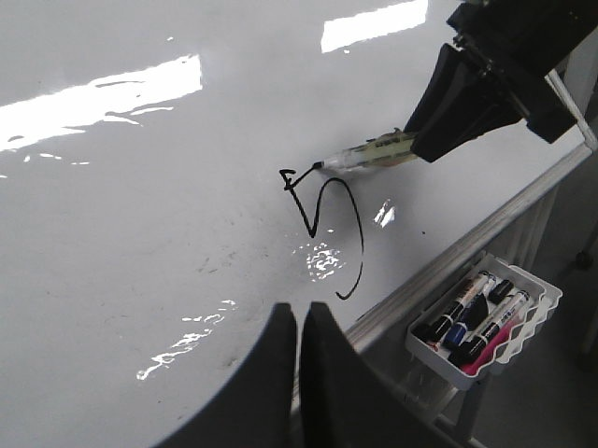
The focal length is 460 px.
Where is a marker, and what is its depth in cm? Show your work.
Position in the image: (389, 149)
Opposite edges: (329, 168), (413, 140)
Span in the image = √((413 - 329)² + (168 - 140)²) = 89 px
Physical span ≈ 7.0 cm
Depth = focal length · physical span / span in the image = 460 · 7.0 / 89 = 36.2 cm
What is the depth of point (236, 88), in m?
0.348
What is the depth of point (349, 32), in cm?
43.4
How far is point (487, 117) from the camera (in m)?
0.312
